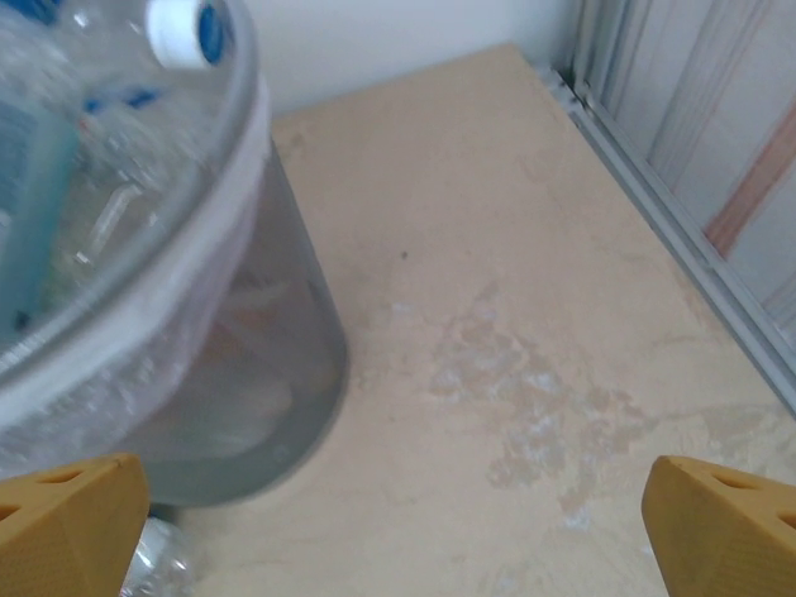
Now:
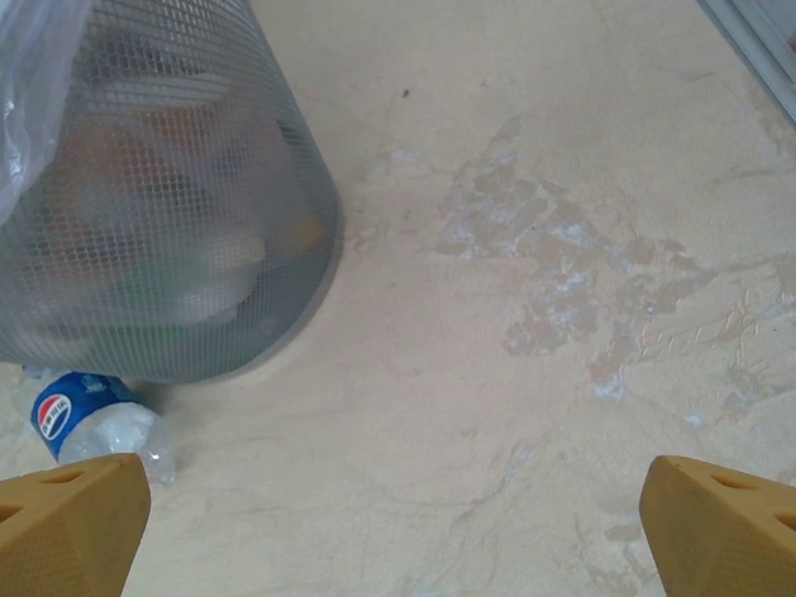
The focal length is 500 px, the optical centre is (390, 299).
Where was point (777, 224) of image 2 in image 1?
[703, 382]
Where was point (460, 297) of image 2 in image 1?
[449, 434]
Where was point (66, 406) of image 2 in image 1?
hidden
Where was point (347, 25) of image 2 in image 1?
[356, 195]
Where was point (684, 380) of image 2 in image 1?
[638, 514]
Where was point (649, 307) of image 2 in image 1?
[607, 449]
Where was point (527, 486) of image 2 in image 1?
out of view
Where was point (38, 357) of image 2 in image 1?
hidden
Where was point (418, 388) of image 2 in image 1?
[413, 516]
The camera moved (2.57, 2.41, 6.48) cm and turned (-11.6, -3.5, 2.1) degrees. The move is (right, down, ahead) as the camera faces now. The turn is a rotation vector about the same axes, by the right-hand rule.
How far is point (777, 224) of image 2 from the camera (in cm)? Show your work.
Same point in image 1: (703, 382)
Lens distortion: small
Without the rotation = (703, 382) rotated by (11.6, 3.5, -2.1) degrees = (745, 269)
Parallax in y = 269 - 224 = 45 px
Pixels from centre = 269 - 299 = -30 px
Depth = (focal length · move down - pixels from centre · move ahead) / parallax = (500 · 2.41 - (-30) · 6.48) / 45 = (1205 - (-194.4)) / 45 = 1399.4 / 45 = 31.1 cm
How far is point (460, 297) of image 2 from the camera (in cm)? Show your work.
Same point in image 1: (449, 434)
Lens distortion: small
Without the rotation = (449, 434) rotated by (11.6, 3.5, -2.1) degrees = (481, 328)
Parallax in y = 328 - 297 = 31 px
Pixels from centre = 328 - 299 = 29 px
Depth = (focal length · move down - pixels from centre · move ahead) / parallax = (500 · 2.41 - 29 · 6.48) / 31 = (1205 - 187.92) / 31 = 1017.08 / 31 = 32.8 cm
